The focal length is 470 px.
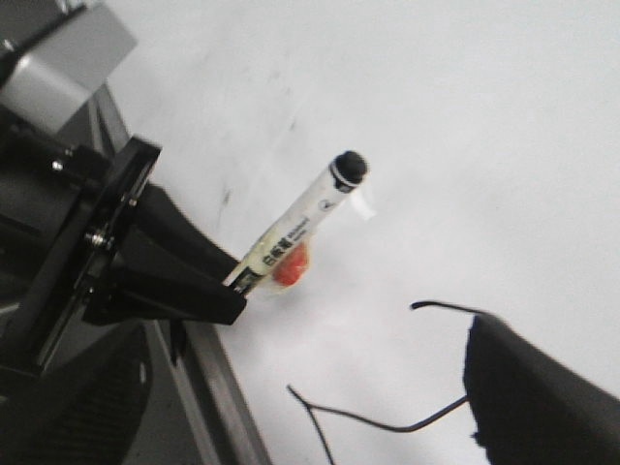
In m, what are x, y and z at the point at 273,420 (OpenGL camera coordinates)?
(-0.025, -0.122, -0.293)

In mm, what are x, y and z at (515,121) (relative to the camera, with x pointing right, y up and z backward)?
(112, 56, -264)

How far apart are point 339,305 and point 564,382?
21.3 cm

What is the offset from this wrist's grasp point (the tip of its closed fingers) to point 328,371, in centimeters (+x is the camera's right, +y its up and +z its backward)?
(0.8, -5.7, -16.5)

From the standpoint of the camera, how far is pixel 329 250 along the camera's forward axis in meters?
0.306

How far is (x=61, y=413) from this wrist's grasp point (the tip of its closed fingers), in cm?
5.8

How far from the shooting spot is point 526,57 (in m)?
0.270

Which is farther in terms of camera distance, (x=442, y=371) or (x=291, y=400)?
(x=291, y=400)

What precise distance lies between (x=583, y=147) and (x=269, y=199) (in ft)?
0.653

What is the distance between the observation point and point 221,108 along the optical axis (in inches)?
15.84

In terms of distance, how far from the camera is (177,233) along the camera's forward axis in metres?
0.231

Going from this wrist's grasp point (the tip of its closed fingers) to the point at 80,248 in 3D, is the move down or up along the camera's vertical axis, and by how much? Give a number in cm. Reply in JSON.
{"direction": "up", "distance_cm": 2.1}

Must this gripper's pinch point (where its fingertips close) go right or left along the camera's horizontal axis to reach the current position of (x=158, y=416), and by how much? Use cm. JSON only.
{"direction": "left", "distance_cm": 3.3}

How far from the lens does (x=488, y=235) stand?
0.255 m

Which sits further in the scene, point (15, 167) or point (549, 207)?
point (549, 207)

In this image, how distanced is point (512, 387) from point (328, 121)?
10.77 inches

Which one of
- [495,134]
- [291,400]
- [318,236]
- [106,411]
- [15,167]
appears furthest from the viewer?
[318,236]

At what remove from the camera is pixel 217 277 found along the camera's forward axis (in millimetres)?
243

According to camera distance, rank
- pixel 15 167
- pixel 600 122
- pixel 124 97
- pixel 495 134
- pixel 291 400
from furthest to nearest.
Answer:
pixel 124 97 > pixel 291 400 > pixel 495 134 > pixel 600 122 > pixel 15 167

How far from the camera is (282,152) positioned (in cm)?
35.2

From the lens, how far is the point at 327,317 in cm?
29.3

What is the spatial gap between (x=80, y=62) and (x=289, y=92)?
21.7cm

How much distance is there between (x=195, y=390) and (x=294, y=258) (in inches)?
6.61

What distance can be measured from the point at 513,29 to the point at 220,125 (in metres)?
0.230

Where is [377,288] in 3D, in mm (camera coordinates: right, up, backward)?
(38, -39, -281)

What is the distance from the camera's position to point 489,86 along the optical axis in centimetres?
27.8

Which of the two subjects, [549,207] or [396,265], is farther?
[396,265]
